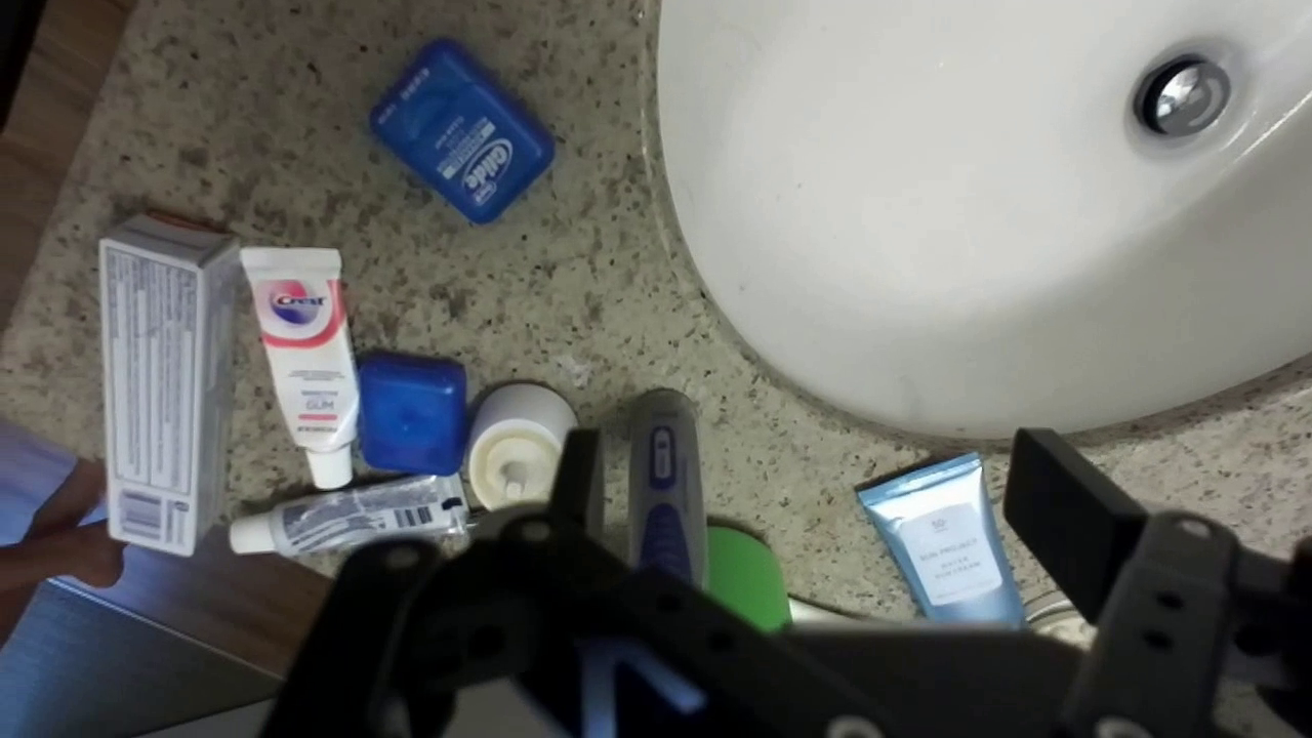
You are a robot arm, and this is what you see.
[INFO] the Crest tube span across (centimeters): 3.5
[INFO] camera-to-white box at (158, 399) distance (centimeters): 28.3
[INFO] length of the Crest tube (centimeters): 10.1
[INFO] further back: the Crest tube or the blue floss box at (464, 131): Crest tube
